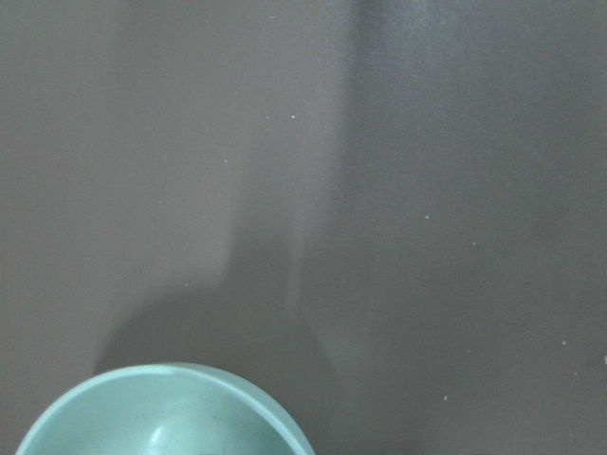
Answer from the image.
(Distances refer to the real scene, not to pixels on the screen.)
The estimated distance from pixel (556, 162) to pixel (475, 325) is 84 millimetres.
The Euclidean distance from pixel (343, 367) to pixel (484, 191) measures 107 millimetres.
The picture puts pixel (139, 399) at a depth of 205 millimetres.
